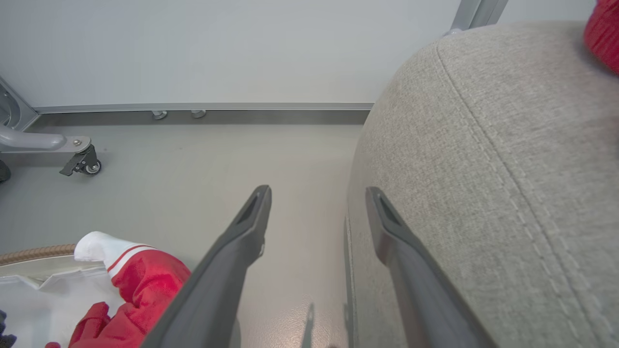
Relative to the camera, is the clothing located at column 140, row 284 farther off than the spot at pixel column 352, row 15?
No

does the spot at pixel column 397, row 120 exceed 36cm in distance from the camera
No

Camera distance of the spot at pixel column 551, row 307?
7.5cm

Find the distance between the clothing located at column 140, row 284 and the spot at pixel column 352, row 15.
48.3cm

